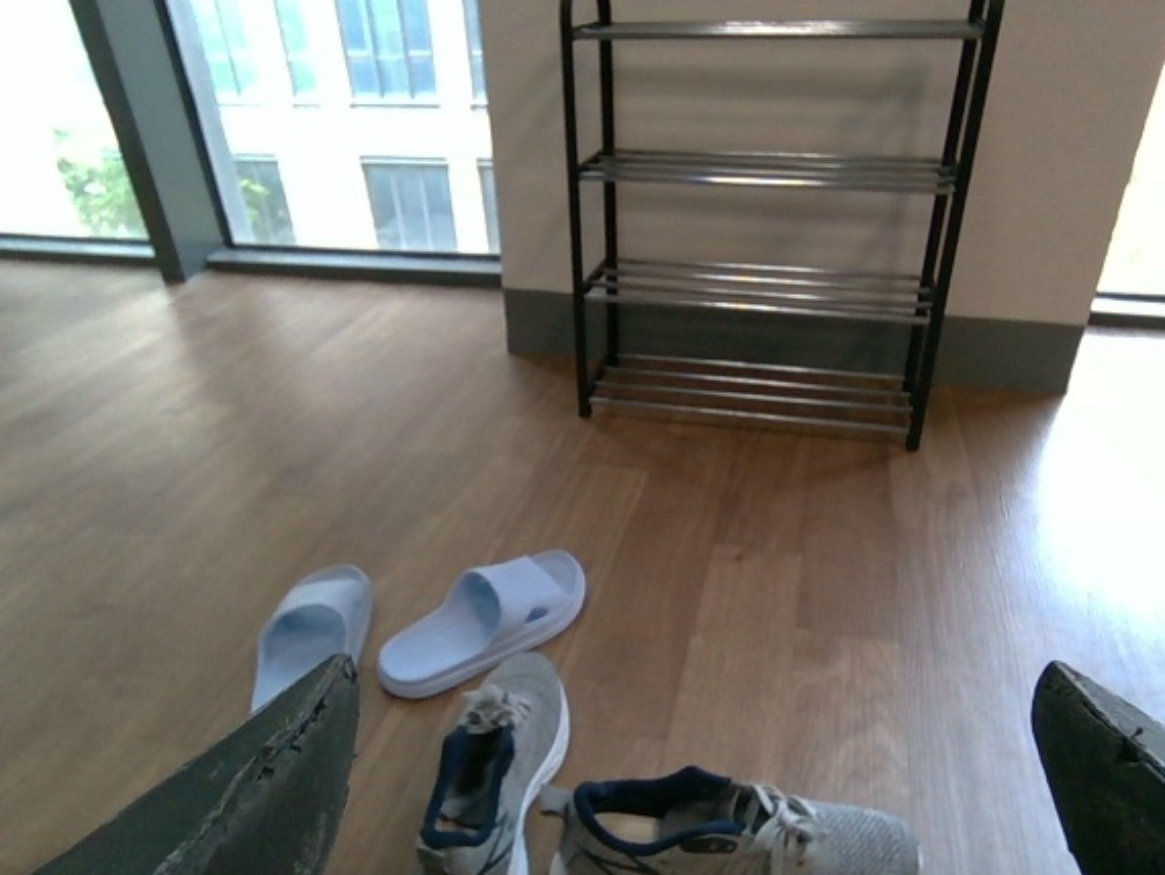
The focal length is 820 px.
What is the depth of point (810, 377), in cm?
137.4
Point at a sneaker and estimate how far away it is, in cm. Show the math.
Position in the image: (503, 747)
Opposite edges: (432, 793), (525, 818)
Size in pixels = sqrt((525 - 432)**2 + (818 - 793)**2) = 96 px
Physical size ~ 7.0 cm
Depth = focal length * physical size / size in pixels = 820 * 7.0 / 96 = 59.8 cm
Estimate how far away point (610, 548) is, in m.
0.957
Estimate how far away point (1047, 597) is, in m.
0.874
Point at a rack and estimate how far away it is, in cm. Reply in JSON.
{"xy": [855, 403], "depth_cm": 126.4}
